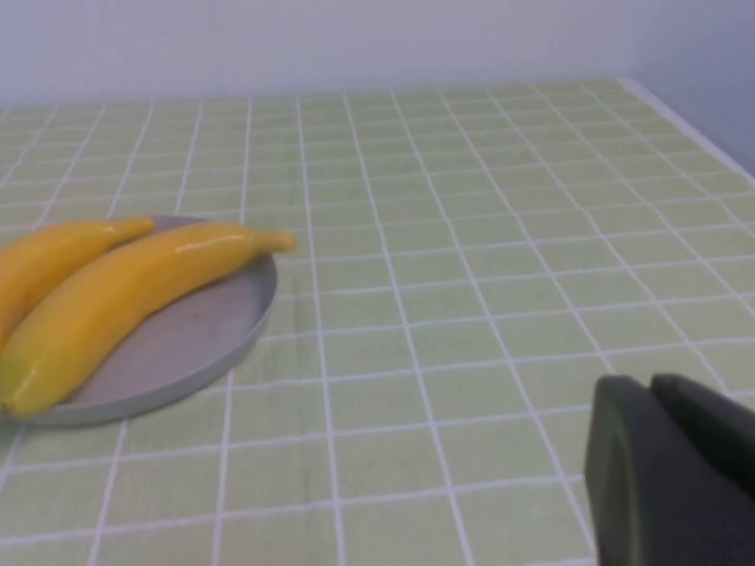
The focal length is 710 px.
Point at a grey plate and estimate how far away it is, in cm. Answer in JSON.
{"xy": [190, 342], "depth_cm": 39.6}
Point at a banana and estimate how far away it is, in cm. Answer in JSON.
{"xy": [66, 336], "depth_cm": 34.9}
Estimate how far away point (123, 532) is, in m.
0.30
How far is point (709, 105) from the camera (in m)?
0.81
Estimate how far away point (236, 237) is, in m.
0.44
